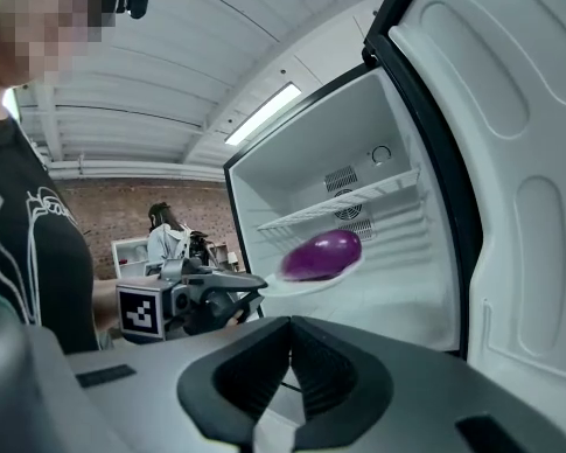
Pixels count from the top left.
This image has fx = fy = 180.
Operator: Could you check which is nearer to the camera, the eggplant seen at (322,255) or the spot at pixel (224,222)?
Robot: The eggplant seen at (322,255).
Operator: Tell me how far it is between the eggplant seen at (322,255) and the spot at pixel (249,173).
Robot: Roughly 0.33 meters.
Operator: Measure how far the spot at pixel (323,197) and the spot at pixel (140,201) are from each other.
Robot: Roughly 2.85 meters.
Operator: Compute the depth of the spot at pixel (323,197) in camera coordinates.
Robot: Roughly 0.49 meters.
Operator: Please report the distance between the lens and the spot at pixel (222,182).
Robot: Roughly 3.42 meters.
